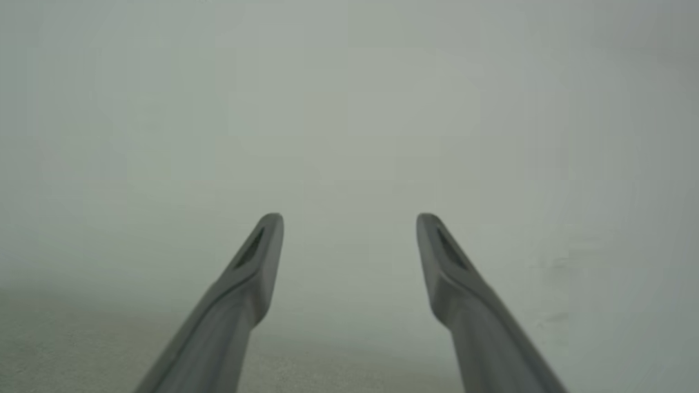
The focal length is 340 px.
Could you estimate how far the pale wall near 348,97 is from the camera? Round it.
Around 22 inches
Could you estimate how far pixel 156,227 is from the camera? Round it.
Around 25 inches
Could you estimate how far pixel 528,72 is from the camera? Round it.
Around 20 inches
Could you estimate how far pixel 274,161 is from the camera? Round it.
Around 23 inches
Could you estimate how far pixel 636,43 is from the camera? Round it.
Around 19 inches
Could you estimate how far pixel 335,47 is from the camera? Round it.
Around 21 inches
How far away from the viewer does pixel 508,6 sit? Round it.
Around 20 inches
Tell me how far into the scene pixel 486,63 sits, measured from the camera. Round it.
Around 21 inches
